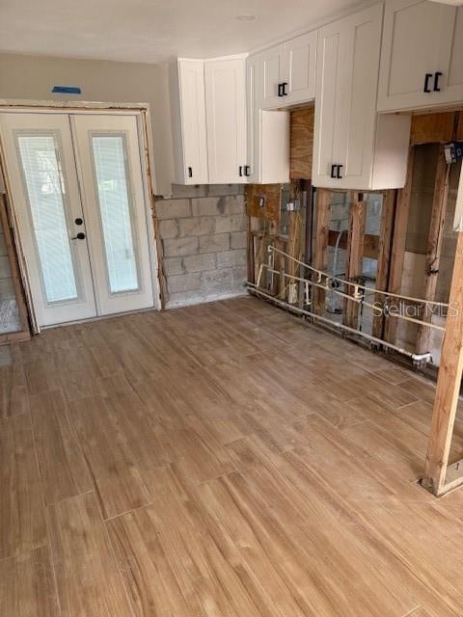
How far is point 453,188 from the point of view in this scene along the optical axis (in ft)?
9.53

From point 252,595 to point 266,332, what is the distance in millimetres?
2696

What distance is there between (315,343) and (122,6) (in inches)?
114

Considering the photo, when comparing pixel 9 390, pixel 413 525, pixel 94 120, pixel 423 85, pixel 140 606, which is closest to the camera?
pixel 140 606

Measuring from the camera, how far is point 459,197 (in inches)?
67.6

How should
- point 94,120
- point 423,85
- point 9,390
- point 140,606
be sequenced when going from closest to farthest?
point 140,606, point 423,85, point 9,390, point 94,120

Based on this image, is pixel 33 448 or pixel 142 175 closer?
pixel 33 448

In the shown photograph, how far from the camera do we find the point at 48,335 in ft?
13.9

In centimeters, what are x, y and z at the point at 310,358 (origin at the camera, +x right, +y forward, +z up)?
(66, 357, -42)

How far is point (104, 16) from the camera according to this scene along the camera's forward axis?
280 cm

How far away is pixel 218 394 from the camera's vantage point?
3.06 metres

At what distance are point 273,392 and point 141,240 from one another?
2443 millimetres

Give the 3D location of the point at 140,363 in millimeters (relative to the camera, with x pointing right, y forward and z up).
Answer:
(-773, 3590, -470)

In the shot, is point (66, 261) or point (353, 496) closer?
point (353, 496)

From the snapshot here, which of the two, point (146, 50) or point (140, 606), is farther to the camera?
point (146, 50)

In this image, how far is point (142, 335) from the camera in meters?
4.21

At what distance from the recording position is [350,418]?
2.72 m

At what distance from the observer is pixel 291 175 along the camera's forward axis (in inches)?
165

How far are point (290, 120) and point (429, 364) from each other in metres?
2.57

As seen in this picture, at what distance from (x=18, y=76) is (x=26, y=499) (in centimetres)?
348

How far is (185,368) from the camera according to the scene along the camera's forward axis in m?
3.48

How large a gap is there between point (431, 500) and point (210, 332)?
8.39 ft

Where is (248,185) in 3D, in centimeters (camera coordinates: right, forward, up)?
(19, 481, 140)
